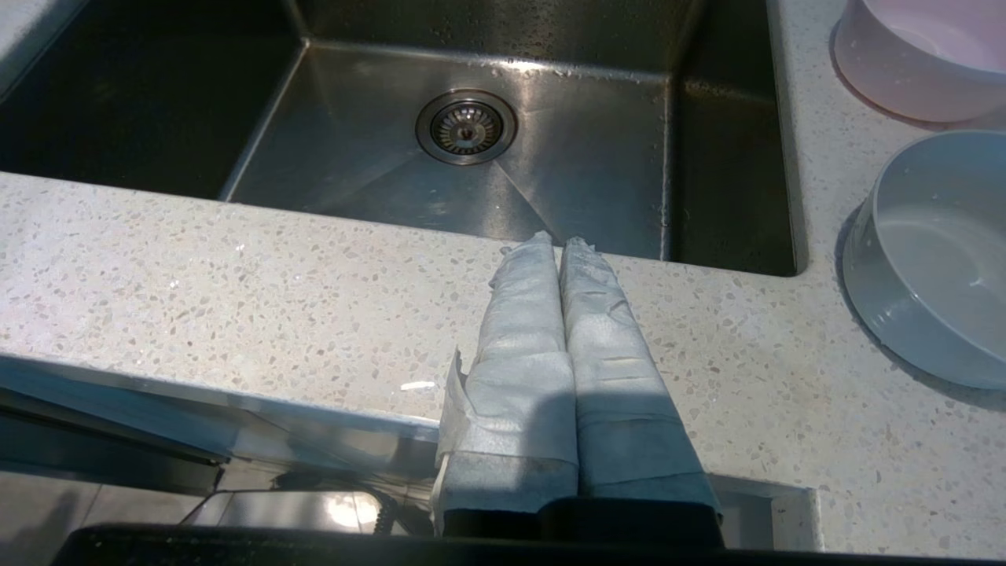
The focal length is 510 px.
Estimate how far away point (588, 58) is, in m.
0.601
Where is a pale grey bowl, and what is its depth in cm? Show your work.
Position in the image: (935, 251)
Opposite edges: (922, 140), (922, 370)
Span in pixels = 370 - 140 = 230 px
Physical span ≈ 10.2 cm
Distance from the camera = focal length × physical span / span in pixels = 510 × 10.2 / 230 = 22.6 cm
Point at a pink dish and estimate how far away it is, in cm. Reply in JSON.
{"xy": [919, 58], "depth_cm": 26.1}
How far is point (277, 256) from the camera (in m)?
0.251
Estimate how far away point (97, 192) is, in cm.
26.8
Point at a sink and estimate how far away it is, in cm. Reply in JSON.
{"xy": [566, 181], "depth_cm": 53.2}
